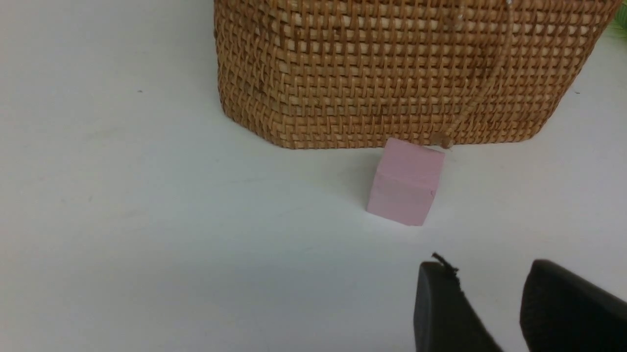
Side to side, the width of the pink cube is about 0.034 m.
The pink cube sits 0.244 m from the camera.
